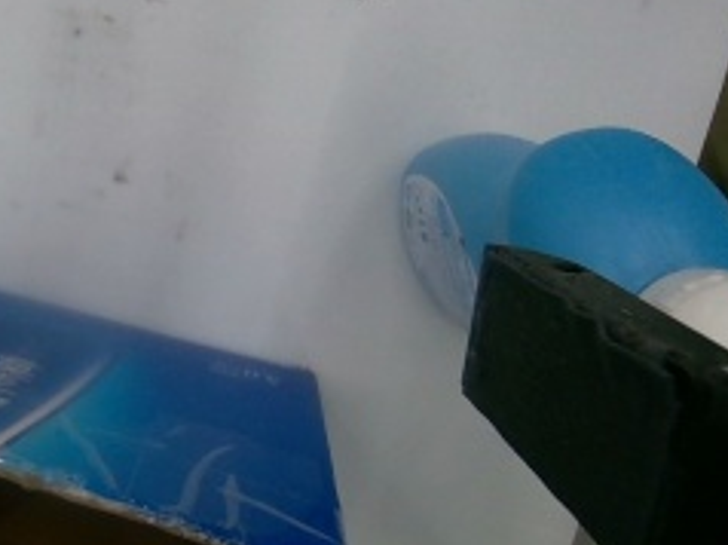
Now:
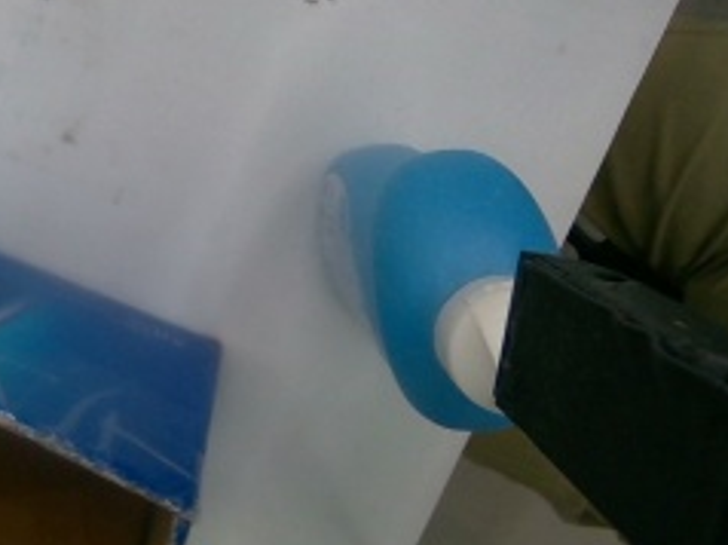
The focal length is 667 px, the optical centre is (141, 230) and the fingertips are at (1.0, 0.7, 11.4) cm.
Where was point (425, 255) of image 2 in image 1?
[583, 253]
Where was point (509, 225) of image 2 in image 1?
[684, 207]
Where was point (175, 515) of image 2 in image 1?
out of view
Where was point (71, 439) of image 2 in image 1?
[197, 518]
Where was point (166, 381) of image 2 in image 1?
[272, 427]
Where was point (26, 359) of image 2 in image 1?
[122, 428]
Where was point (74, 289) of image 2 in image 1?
[150, 336]
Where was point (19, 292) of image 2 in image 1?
[95, 349]
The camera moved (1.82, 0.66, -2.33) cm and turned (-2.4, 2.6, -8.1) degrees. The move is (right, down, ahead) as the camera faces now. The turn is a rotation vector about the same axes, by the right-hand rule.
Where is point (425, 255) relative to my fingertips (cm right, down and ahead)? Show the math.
Match in image 1: (583, 253)
Lens distortion: small
Without the rotation = (583, 253) rotated by (2.4, -2.6, 8.1) degrees = (534, 283)
Disparity in x = 534 - 425 = 109 px
Pixels from centre = 534 - 141 = 393 px
Depth = (focal length × move right - pixels from centre × move ahead) / disparity = (667 × 1.82 - 393 × (-2.33)) / 109 = (1213.94 - (-915.69)) / 109 = 2129.63 / 109 = 19.5 cm
Right of the camera = (x - centre x) × depth / focal length = (425 - 141) × 19.5 / 667 = 8.3 cm
Down from the camera = (y - centre y) × depth / focal length = (255 - 230) × 19.5 / 667 = 0.7 cm
From the fingertips = (right, down, depth) - fingertips = (8.3, 0.7, 19.5) - (1.0, 0.7, 11.4) = (7.3, 0.0, 8.1) cm
Between the fingers? no
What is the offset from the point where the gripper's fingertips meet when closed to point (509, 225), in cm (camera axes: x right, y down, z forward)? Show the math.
Match in image 1: (684, 207)
Lens distortion: small
Without the rotation = (684, 207) rotated by (2.4, -2.6, 8.1) degrees = (635, 252)
Disparity in x = 635 - 509 = 126 px
Pixels from centre = 635 - 141 = 494 px
Depth = (focal length × move right - pixels from centre × move ahead) / disparity = (667 × 1.82 - 494 × (-2.33)) / 126 = (1213.94 - (-1151.02)) / 126 = 2364.96 / 126 = 18.8 cm
Right of the camera = (x - centre x) × depth / focal length = (509 - 141) × 18.8 / 667 = 10.4 cm
Down from the camera = (y - centre y) × depth / focal length = (225 - 230) × 18.8 / 667 = -0.1 cm
From the fingertips = (right, down, depth) - fingertips = (10.4, -0.1, 18.8) - (1.0, 0.7, 11.4) = (9.4, -0.8, 7.4) cm
Between the fingers? no
